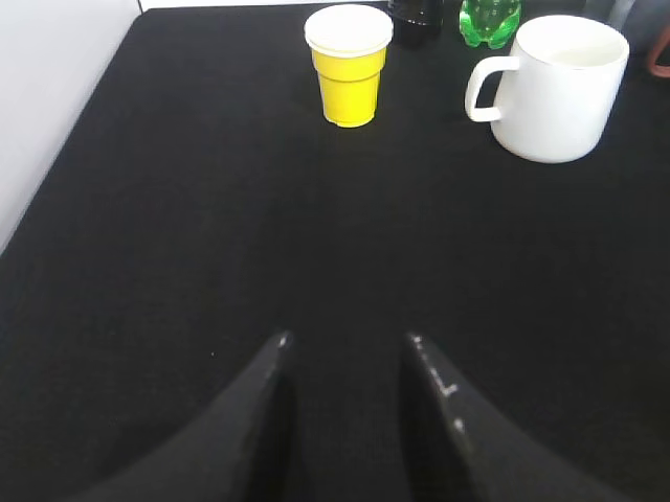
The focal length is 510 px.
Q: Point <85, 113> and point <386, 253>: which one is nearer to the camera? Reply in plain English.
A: Point <386, 253>.
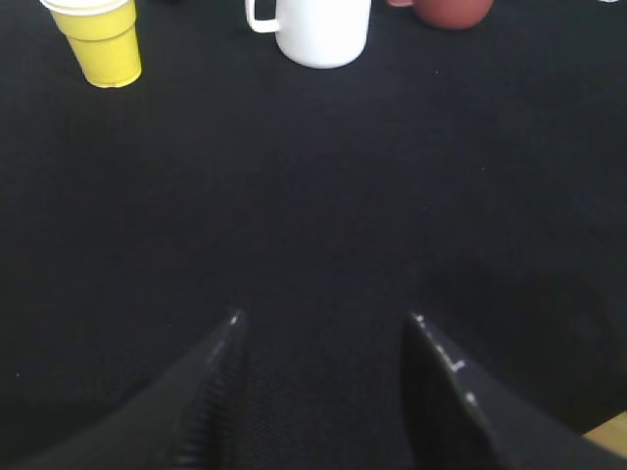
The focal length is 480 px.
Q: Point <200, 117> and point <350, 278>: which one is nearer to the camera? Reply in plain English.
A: Point <350, 278>.
